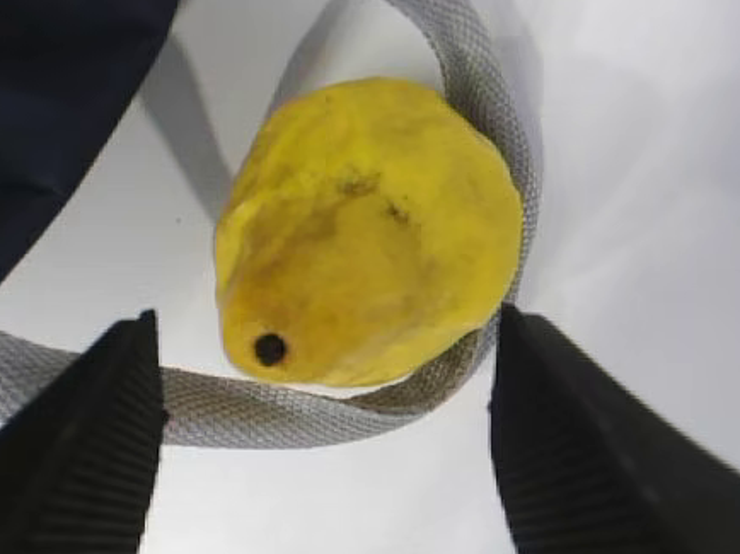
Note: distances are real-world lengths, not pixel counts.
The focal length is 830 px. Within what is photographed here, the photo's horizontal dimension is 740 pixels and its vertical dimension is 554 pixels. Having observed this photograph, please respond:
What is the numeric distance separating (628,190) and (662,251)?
19 mm

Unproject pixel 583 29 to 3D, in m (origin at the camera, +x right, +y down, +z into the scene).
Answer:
(0.057, -0.065, 0.220)

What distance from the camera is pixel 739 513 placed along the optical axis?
75 millimetres

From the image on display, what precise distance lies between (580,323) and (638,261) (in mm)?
23

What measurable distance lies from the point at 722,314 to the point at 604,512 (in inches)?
6.66

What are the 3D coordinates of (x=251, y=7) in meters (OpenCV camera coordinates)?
(-0.032, -0.072, 0.218)

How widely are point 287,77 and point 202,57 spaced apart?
2.4 centimetres

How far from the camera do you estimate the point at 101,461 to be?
9.4cm

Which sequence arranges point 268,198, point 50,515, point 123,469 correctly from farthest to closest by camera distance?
point 268,198
point 123,469
point 50,515

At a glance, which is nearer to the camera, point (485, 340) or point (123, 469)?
point (123, 469)

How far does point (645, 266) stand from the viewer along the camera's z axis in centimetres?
23.2

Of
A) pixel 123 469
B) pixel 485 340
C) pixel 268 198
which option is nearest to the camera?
pixel 123 469

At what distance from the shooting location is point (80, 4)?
6.61 inches

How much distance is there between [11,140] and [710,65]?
6.87 inches

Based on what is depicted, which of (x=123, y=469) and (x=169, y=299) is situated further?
(x=169, y=299)

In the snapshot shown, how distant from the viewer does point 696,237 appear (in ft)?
0.757

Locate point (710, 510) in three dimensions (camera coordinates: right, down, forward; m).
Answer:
(0.029, 0.020, 0.076)

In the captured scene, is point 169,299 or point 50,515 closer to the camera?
point 50,515

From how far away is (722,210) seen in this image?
0.229 metres

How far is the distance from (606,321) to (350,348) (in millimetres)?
109

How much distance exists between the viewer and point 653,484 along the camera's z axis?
80mm

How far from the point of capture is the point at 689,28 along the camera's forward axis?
0.725 ft

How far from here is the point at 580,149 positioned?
226 mm
